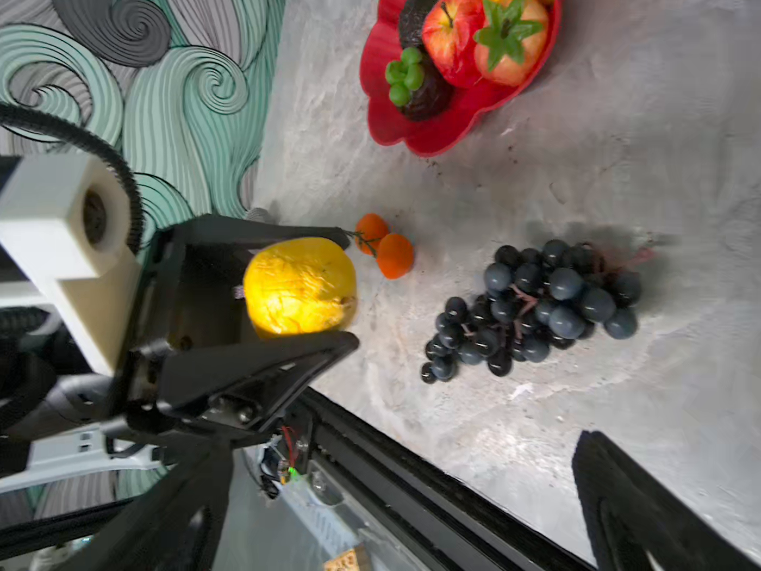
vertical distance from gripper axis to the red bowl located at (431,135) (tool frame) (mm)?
Up 16 mm.
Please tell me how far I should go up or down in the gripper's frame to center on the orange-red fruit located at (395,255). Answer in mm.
Down 86 mm.
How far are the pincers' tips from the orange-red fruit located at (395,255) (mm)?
271 mm.
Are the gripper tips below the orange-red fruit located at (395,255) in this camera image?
Yes.
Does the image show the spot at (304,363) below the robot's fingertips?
No.
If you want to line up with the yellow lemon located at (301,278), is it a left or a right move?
Left.
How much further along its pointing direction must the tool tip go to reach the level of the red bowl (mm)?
293 mm.
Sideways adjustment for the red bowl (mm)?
Right 33 mm.
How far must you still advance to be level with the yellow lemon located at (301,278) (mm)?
76 mm.
